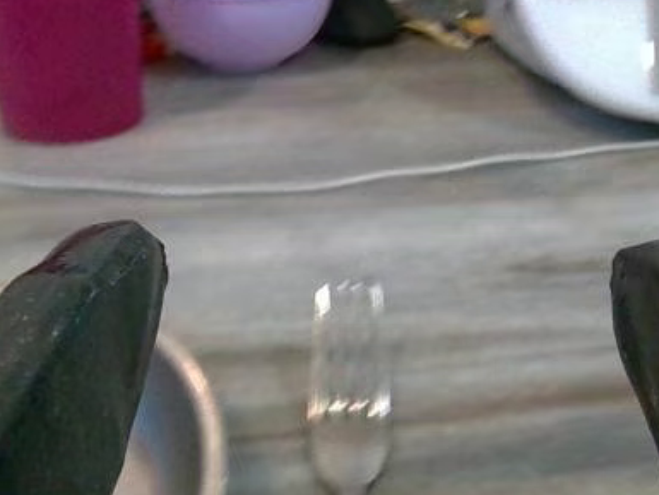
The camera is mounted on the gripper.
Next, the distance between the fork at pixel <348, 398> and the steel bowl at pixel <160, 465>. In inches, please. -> distance from the fork at pixel <348, 398> to the steel bowl at pixel <160, 465> is roughly 2.6 inches
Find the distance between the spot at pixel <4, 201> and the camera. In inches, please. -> The spot at pixel <4, 201> appears at a camera distance of 13.5 inches.
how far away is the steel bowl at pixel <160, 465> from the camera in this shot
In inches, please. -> Along the camera's viewing axis, the steel bowl at pixel <160, 465> is 7.3 inches out.
